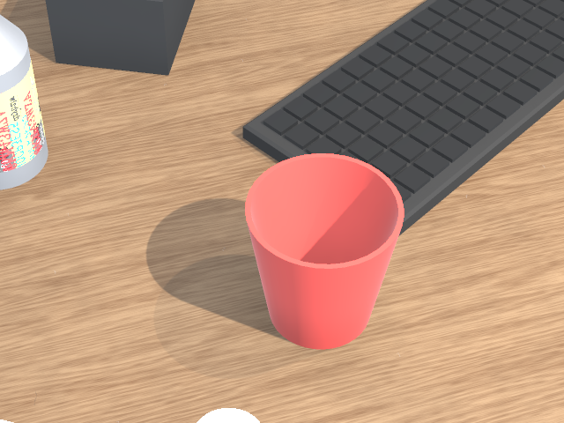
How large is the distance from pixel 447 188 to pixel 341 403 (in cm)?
16.9

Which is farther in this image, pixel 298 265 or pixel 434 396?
pixel 434 396

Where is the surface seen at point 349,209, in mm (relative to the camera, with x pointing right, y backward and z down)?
(38, -660, -1)

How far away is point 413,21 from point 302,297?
301 mm

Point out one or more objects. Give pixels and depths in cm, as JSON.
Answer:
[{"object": "keyboard", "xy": [428, 95], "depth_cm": 78.1}]

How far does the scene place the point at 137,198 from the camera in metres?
0.736

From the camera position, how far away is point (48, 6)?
790 mm

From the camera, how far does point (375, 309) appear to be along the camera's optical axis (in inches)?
26.63

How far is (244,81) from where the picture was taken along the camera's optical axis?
2.673ft

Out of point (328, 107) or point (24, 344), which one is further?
point (328, 107)

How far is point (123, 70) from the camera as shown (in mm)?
821

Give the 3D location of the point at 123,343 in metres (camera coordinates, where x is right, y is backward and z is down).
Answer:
(-0.089, -0.659, 0.074)

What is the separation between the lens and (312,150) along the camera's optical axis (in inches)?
29.26

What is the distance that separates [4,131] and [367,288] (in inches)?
9.76

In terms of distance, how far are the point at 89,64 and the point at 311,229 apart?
24.1 cm

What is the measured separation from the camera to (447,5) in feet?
2.784

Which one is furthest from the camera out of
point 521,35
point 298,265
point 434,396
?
point 521,35

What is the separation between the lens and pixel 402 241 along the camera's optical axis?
2.339 ft
